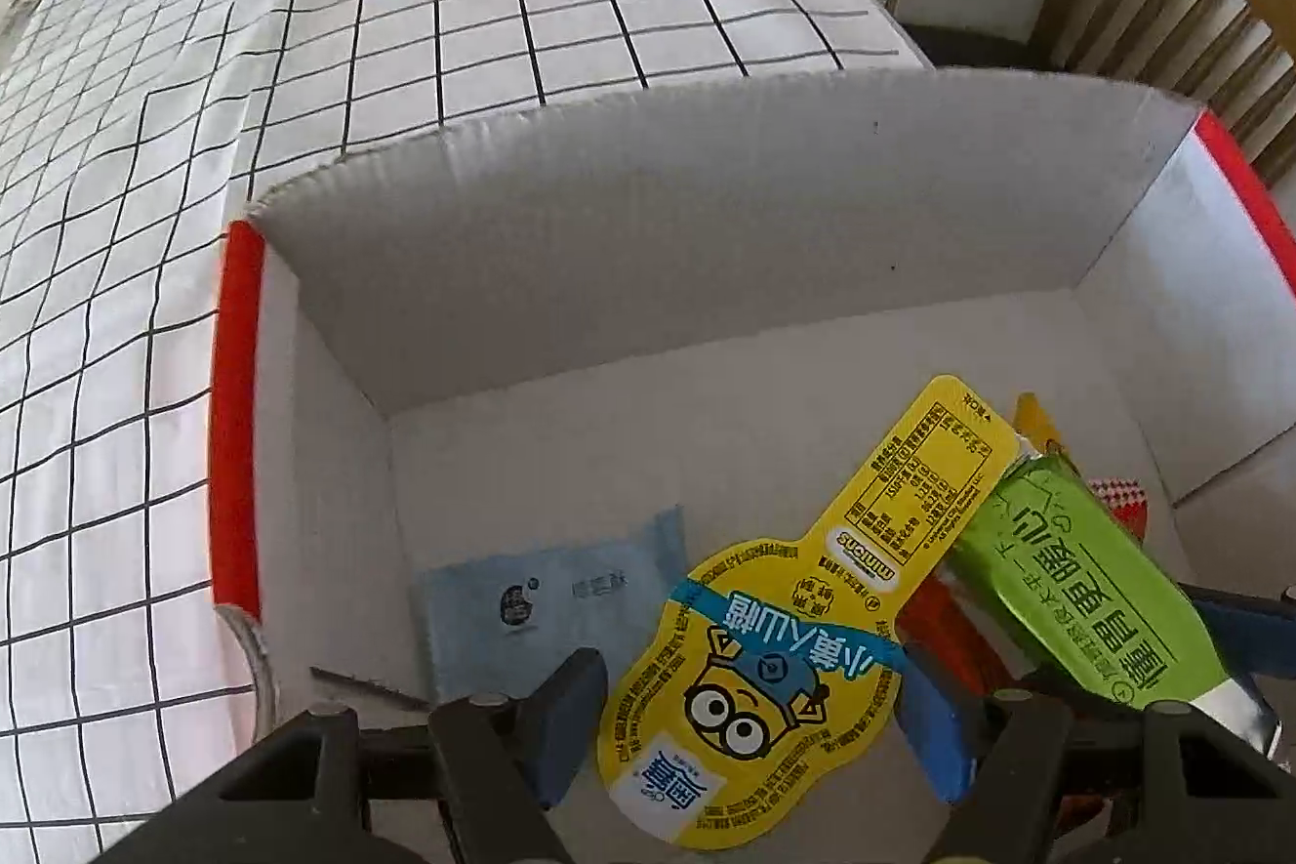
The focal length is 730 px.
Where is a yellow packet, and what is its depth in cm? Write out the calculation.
Pixel: (766, 676)
Endpoints: (751, 541), (892, 710)
Span in pixels = √((892 - 751)² + (710 - 541)²) = 220 px
Actual span ≈ 4.5 cm
Depth = focal length × actual span / span in pixels = 730 × 4.5 / 220 = 14.9 cm
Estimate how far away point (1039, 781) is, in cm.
7.4
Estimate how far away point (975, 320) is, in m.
0.264
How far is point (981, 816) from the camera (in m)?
0.068
